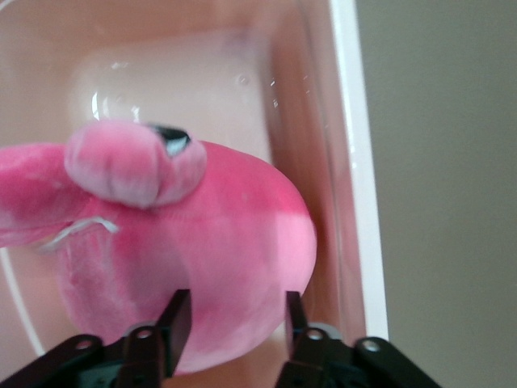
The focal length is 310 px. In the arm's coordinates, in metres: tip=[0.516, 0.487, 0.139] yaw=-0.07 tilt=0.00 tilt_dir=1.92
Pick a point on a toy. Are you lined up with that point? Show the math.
Toy: at (202, 259)
Where the gripper would land: (241, 298)
Gap right in the image ≈ -0.020 m
Gap up in the image ≈ 0.025 m
Image right, in the arm's axes = (cos(yaw), sin(yaw)) = (cos(-0.07), sin(-0.07)) = (0.998, -0.070)
Image up, in the arm's axes = (-sin(yaw), cos(yaw)) = (0.070, 0.998)
Move = gap right × image right + gap up × image up = -0.020 × (0.998, -0.070) + 0.025 × (0.070, 0.998) = (-0.018, 0.026) m
New position = tip + move = (0.516, 0.487) + (-0.018, 0.026) = (0.498, 0.513) m
Distance to move = √((-0.018)² + 0.026²) = 0.032 m
Lined up (within 0.02 m)? 0.032 ≥ 0.02, so no
